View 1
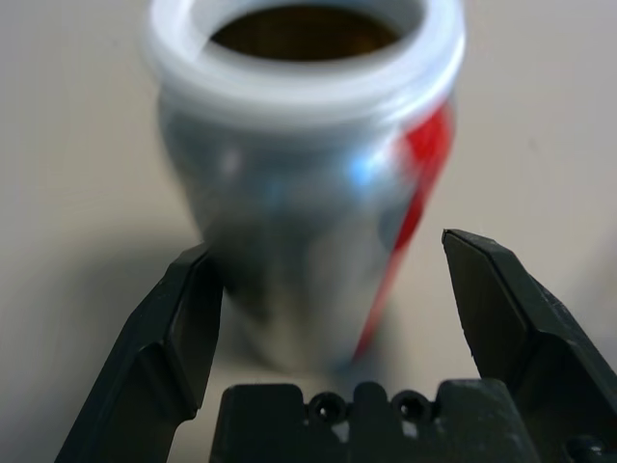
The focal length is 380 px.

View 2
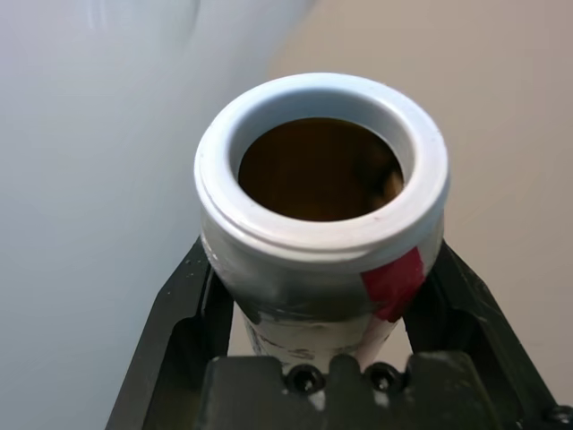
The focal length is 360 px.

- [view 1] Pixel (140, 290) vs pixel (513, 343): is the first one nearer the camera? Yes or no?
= No.
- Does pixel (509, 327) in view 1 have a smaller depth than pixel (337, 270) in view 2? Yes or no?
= No.
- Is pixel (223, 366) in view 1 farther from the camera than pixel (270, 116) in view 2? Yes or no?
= Yes.
